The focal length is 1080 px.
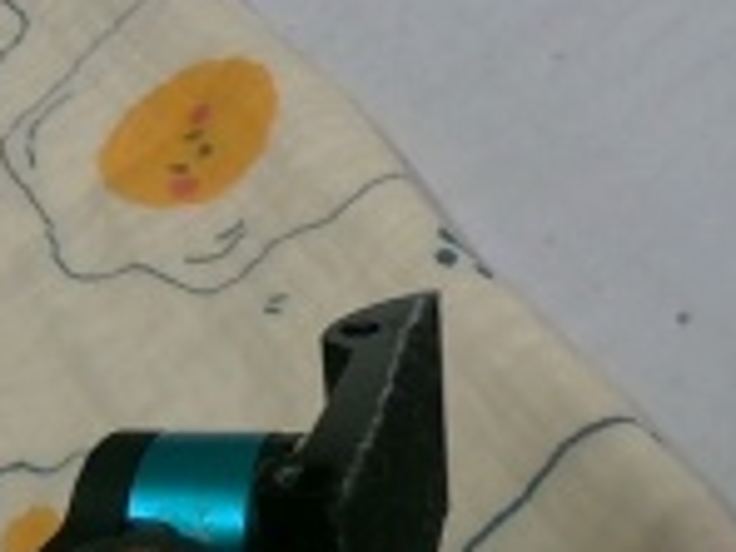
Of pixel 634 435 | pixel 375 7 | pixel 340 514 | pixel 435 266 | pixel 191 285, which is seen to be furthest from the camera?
pixel 375 7

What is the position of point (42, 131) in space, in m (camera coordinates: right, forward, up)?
(-0.064, 0.233, 0.029)

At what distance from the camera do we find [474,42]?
0.210 metres

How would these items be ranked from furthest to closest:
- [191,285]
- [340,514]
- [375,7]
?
[375,7] → [191,285] → [340,514]

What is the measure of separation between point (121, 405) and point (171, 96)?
0.226ft

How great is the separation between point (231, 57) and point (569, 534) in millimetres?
122

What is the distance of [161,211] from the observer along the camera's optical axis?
207 mm

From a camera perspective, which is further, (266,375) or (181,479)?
(266,375)

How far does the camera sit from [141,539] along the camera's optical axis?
74mm

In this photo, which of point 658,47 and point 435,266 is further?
point 658,47

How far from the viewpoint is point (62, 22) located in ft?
0.838

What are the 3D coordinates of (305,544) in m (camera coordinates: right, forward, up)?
(-0.004, 0.072, -0.018)

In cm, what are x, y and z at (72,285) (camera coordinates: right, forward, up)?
(-5.1, 20.3, -0.2)

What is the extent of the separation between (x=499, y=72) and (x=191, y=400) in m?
0.082

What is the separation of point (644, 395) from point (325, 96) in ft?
0.273

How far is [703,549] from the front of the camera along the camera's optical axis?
4.67 inches

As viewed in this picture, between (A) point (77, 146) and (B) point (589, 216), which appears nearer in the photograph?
(B) point (589, 216)

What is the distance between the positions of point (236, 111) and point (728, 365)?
10.5cm

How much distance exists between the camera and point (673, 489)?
12.7 centimetres

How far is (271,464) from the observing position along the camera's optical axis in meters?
0.078

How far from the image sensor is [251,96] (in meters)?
0.208

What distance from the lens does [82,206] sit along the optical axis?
215 millimetres

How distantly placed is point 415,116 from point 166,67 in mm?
55
